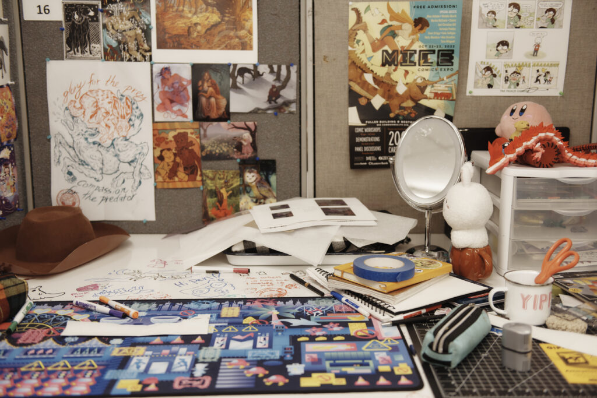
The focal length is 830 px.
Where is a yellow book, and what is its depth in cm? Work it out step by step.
Position in the image: (386, 287)
Opposite edges: (334, 275), (450, 268)
Size in pixels = sqrt((450 - 334)**2 + (275 - 268)**2) = 116 px
Actual size ~ 23.5 cm
Depth = focal length * actual size / size in pixels = 830 * 23.5 / 116 = 168.1 cm
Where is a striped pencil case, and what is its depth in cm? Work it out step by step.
Position in the image: (455, 336)
Opposite edges: (424, 360), (485, 312)
Size in pixels = sqrt((485 - 424)**2 + (360 - 312)**2) = 78 px
Actual size ~ 13.4 cm
Depth = focal length * actual size / size in pixels = 830 * 13.4 / 78 = 142.6 cm
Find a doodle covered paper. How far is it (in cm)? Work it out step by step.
Position in the image: (101, 138)
Opposite edges: (91, 62), (113, 218)
Size in pixels = sqrt((113 - 91)**2 + (218 - 62)**2) = 158 px
Actual size ~ 39.8 cm
Depth = focal length * actual size / size in pixels = 830 * 39.8 / 158 = 209.1 cm
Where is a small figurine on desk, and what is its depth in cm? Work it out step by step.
Position in the image: (469, 226)
Opposite edges: (464, 164), (473, 279)
Size in pixels = sqrt((473 - 464)**2 + (279 - 164)**2) = 115 px
Actual size ~ 24.4 cm
Depth = focal length * actual size / size in pixels = 830 * 24.4 / 115 = 176.1 cm
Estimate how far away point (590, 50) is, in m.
2.036
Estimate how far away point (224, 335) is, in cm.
151.5
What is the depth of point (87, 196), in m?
2.113
